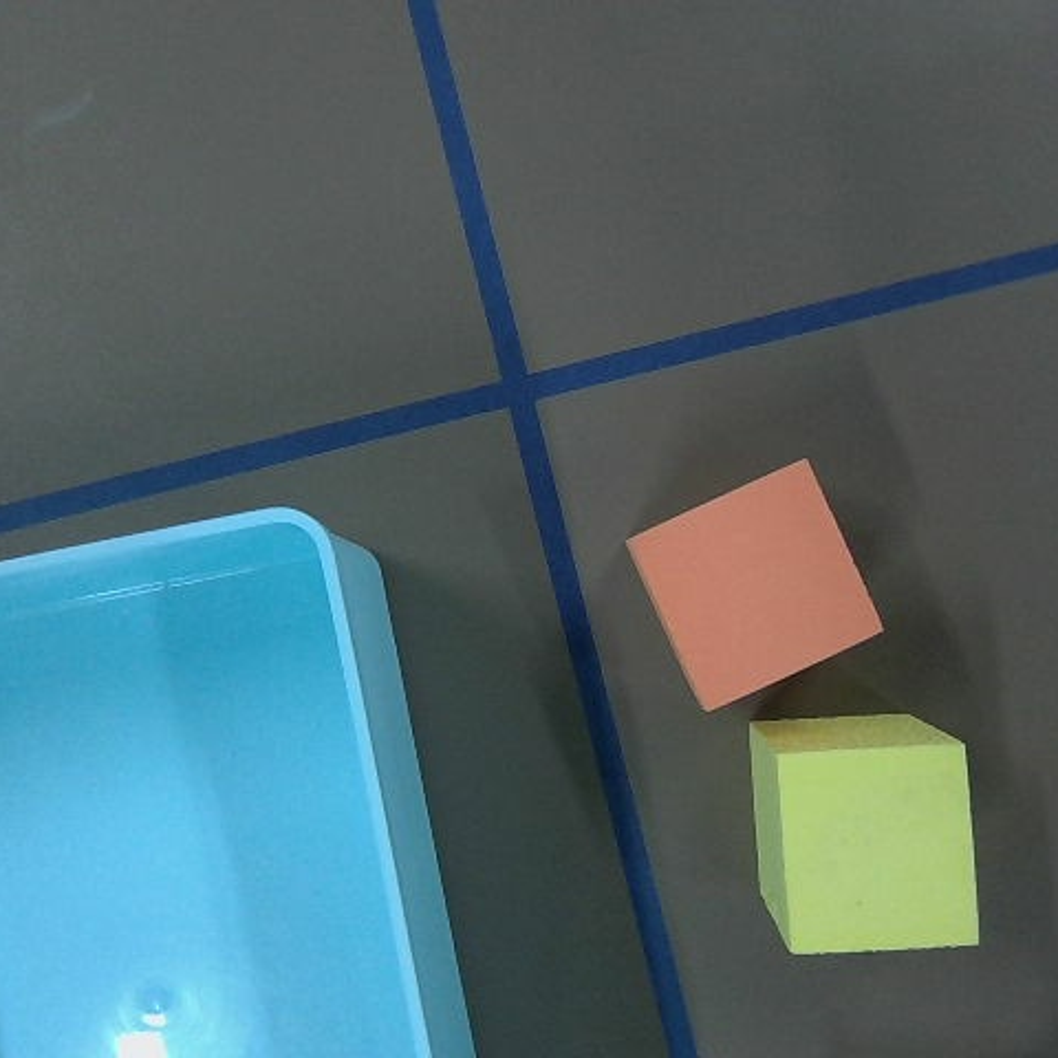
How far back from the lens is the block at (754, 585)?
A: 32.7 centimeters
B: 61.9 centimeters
A
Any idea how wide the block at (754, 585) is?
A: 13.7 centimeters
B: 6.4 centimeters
B
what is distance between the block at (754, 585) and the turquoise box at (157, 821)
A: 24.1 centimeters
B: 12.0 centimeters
A
